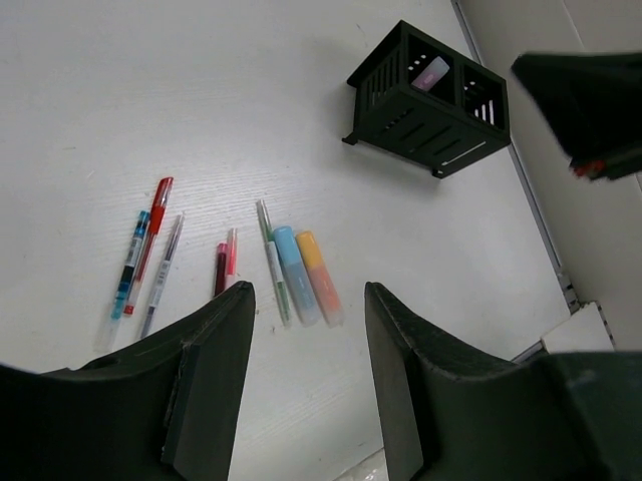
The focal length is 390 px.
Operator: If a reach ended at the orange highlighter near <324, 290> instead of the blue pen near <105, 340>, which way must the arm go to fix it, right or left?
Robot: left
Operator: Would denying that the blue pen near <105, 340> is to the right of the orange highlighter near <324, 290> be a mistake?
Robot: no
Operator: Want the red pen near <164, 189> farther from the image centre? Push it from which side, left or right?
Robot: right
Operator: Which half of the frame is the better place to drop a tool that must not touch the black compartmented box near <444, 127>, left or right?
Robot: left
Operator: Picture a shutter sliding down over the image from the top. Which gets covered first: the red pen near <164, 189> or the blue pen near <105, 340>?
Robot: the red pen
